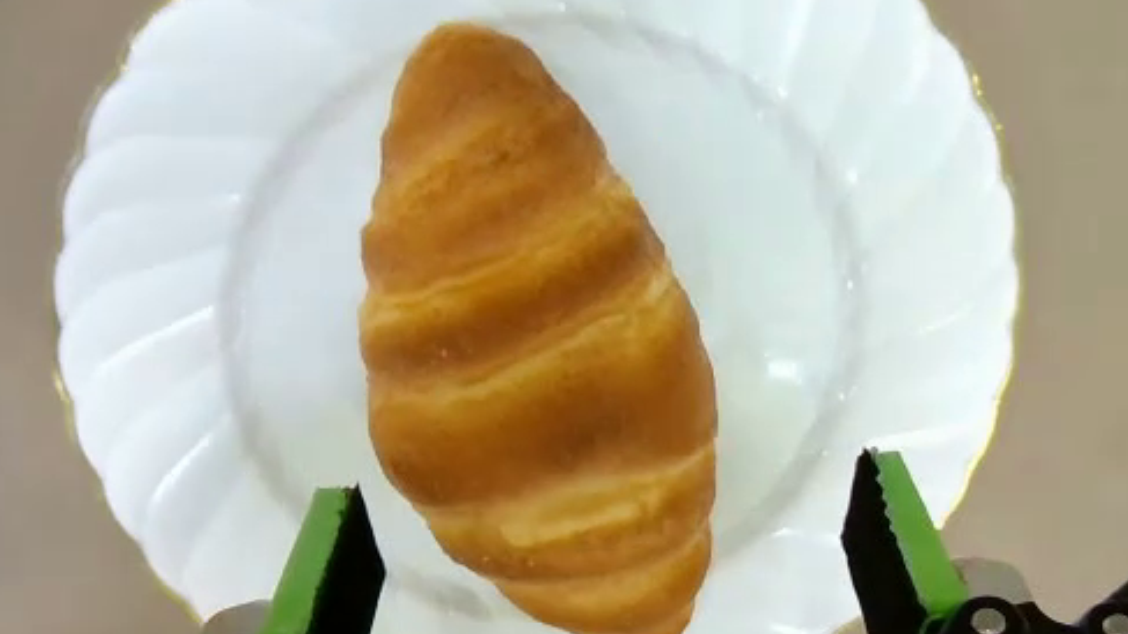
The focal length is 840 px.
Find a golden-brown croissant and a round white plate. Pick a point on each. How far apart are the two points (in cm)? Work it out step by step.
Golden-brown croissant: pixel (531, 369), depth ~ 14.5 cm
Round white plate: pixel (888, 158), depth ~ 17.5 cm
Offset across the image ~ 8.9 cm
Depth offset = 17.5 - 14.5 = 3.0 cm
Straight-line distance = sqrt(offset across the image**2 + depth offset**2) = sqrt(8.9**2 + 3.0**2) = 9.4 cm
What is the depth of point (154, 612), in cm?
20.3
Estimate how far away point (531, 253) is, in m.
0.147
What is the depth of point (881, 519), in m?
0.117
